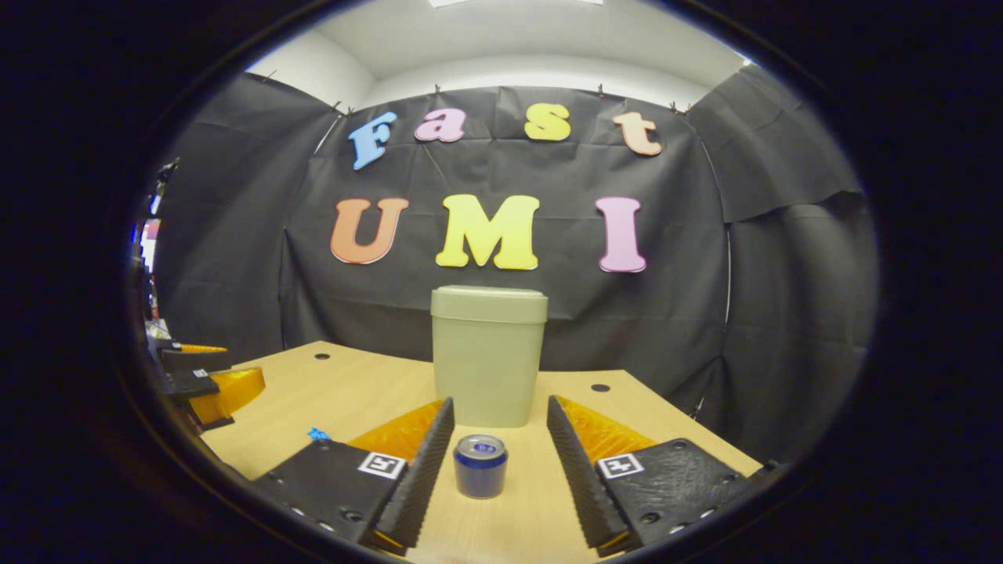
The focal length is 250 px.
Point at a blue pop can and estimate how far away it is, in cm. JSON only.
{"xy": [480, 466], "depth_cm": 18.0}
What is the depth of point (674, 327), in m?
0.74
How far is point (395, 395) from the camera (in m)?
0.52
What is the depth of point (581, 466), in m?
0.07
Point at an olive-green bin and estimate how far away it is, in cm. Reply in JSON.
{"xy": [487, 355], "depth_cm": 41.0}
